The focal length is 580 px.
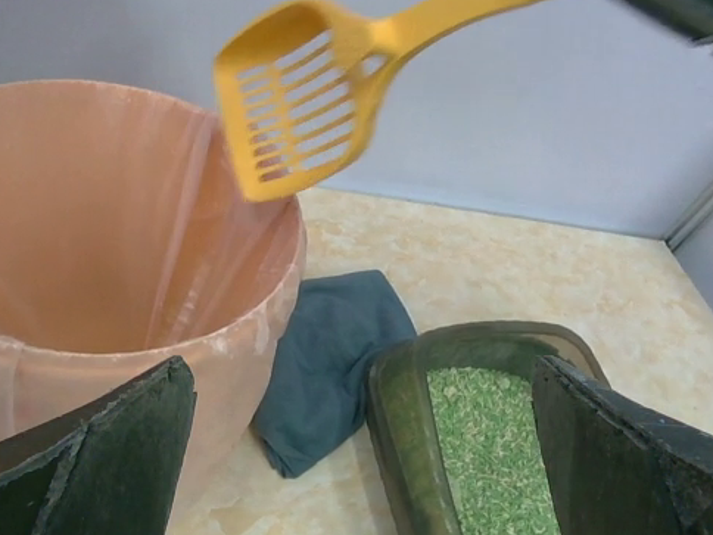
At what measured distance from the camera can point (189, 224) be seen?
441 millimetres

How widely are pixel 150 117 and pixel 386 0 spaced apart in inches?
14.82

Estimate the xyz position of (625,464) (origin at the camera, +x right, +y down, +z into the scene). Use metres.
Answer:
(0.044, 0.033, 0.093)

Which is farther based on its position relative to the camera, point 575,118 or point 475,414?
point 575,118

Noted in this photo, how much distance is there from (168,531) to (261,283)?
0.733 ft

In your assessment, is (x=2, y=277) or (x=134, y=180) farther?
(x=134, y=180)

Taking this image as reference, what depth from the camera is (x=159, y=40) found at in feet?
2.20

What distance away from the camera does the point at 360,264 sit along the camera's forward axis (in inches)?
28.86

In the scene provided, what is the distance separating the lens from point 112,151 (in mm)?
420

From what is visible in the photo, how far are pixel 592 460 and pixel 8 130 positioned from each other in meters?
0.40

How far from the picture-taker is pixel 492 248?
0.85m

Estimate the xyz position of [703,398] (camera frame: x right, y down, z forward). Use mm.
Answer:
(470, 177, 762)

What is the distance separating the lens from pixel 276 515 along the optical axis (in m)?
0.48

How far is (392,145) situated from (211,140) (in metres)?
0.44

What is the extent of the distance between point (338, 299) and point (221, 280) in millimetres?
211

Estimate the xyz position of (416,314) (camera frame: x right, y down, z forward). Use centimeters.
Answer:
(7.3, 5.8, 70.1)

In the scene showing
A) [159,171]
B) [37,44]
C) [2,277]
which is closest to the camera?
[2,277]

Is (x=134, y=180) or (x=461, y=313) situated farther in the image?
(x=461, y=313)

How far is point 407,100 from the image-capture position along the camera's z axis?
30.57 inches

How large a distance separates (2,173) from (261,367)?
0.22 m

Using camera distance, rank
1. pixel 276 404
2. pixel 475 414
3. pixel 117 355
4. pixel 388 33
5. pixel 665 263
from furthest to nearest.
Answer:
pixel 665 263, pixel 475 414, pixel 276 404, pixel 388 33, pixel 117 355

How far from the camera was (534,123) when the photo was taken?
2.737ft

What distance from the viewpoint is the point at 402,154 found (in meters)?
0.84
